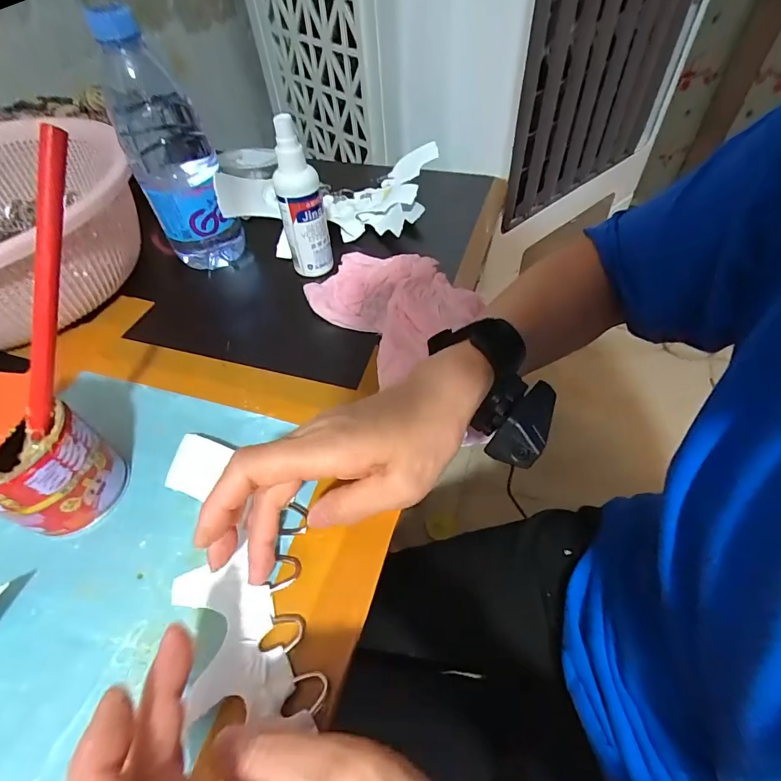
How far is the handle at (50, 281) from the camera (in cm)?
22.5
